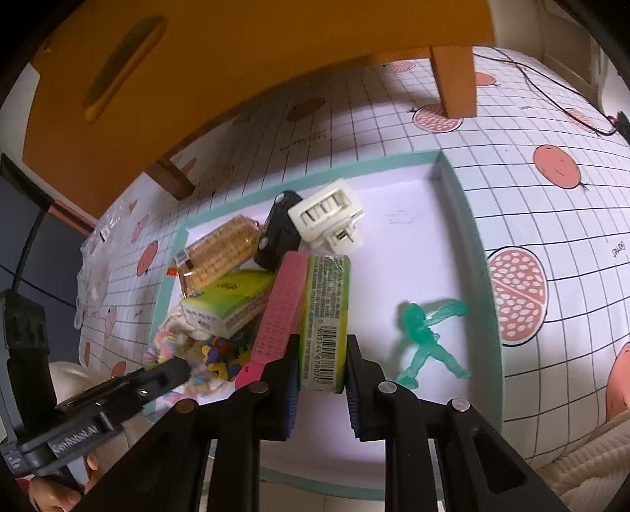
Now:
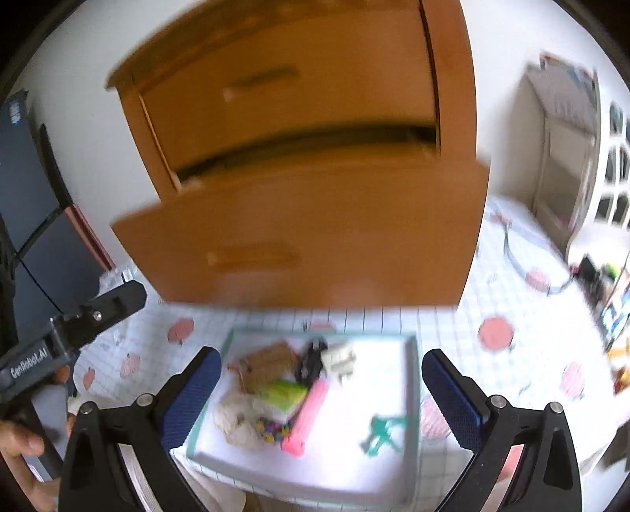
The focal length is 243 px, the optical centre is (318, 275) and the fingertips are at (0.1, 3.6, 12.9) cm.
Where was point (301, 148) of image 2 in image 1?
out of view
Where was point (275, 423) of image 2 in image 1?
[219, 340]
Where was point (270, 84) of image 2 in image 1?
out of view
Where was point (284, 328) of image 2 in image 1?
[248, 201]
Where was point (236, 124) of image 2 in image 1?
out of view
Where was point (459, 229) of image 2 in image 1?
out of view
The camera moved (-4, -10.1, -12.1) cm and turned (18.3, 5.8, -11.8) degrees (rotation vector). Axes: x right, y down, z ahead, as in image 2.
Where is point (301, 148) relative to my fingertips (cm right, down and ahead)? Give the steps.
In image 1: out of view, so can't triangulate
Depth ≈ 27.1 cm
Right of the camera ≈ -2.1 cm
Down from the camera ≈ -15.7 cm
From the fingertips = (right, down, depth) − fingertips = (-2.1, -15.7, 27.1) − (0.1, 3.6, 12.9) = (-2.2, -19.3, 14.2) cm
Would the fingertips close on that exact spot? no
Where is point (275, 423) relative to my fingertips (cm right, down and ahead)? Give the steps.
In image 1: (219, 340)
Lens distortion: large, but it mostly cancels out here
With the camera's turn undone = (219, 340) rotated by (-18.3, -5.8, 11.8) degrees = (149, 410)
Parallax in x = 149 − 275 = -126 px
Pixels from centre = 149 − 318 = -169 px
Depth = (focal length × move right − pixels from centre × move ahead) / parallax = (243 × (-4) − (-169) × (-12.1)) / (-126) = (-972 − 2044.9) / (-126) = -3016.9 / (-126) = 23.9 cm
Right of the camera ≈ -5.0 cm
Down from the camera ≈ 17.1 cm
From the fingertips = (right, down, depth) − fingertips = (-5.0, 17.1, 23.9) − (0.1, 3.6, 12.9) = (-5.1, 13.5, 11.0) cm
Would the fingertips close on that exact spot? no
